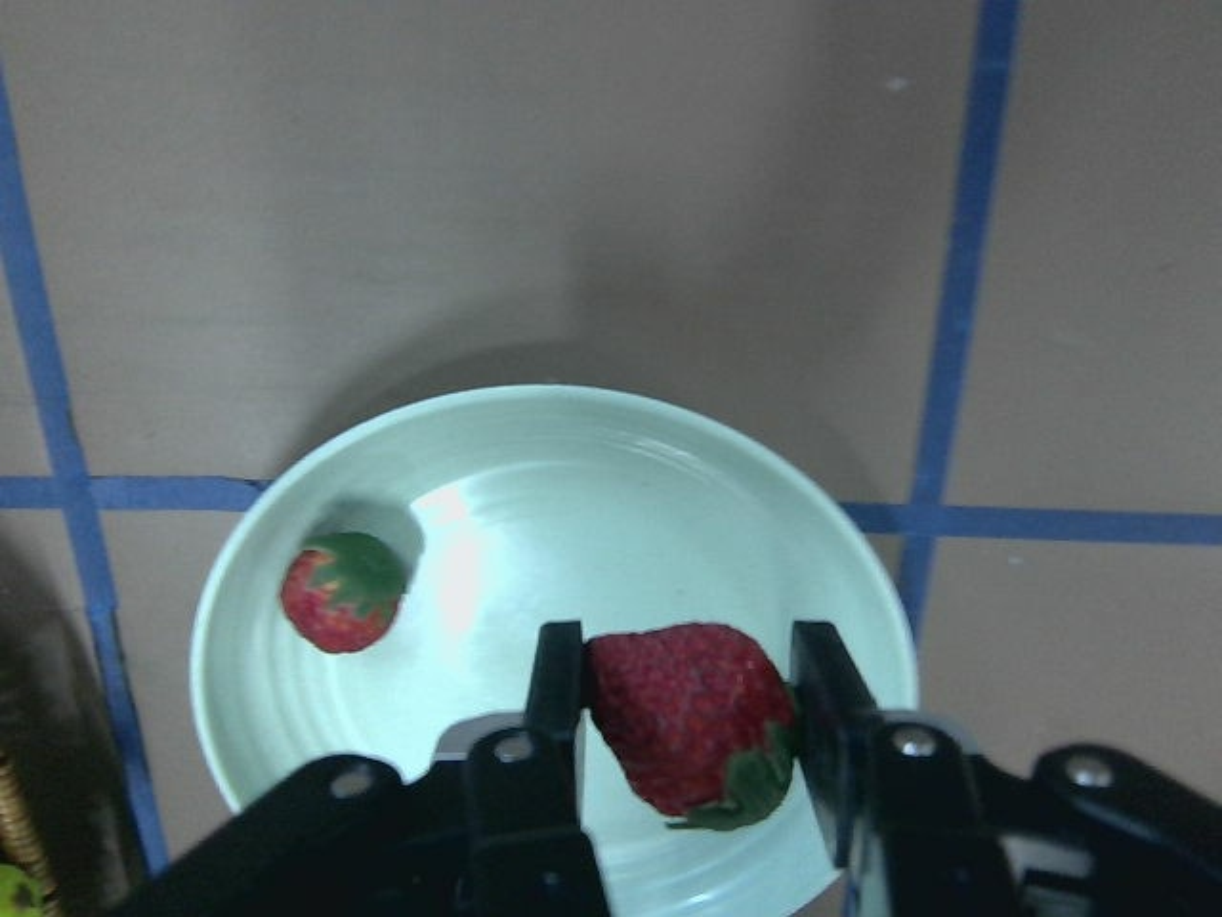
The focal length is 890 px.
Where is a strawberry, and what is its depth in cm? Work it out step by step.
Location: (694, 715)
Edge pixels: (681, 626), (709, 828)
Size in pixels = √((709 − 681)² + (828 − 626)²) = 204 px
True size ≈ 3.2 cm
Depth = focal length × true size / size in pixels = 890 × 3.2 / 204 = 14.0 cm
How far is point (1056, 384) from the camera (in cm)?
24.0
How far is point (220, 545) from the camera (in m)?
0.26
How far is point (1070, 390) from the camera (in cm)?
24.0
